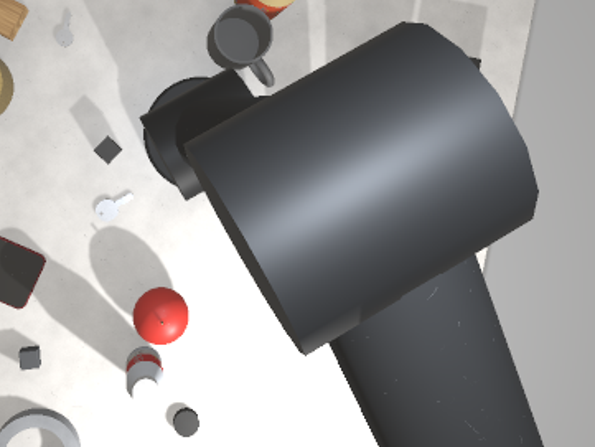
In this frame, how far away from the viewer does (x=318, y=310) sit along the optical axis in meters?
0.320

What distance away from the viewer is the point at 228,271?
100.2cm

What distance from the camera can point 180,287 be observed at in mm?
991

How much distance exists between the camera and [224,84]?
834 millimetres

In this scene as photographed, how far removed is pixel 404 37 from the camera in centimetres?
33.8

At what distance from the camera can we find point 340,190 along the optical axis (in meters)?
0.309

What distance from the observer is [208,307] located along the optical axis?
3.285ft
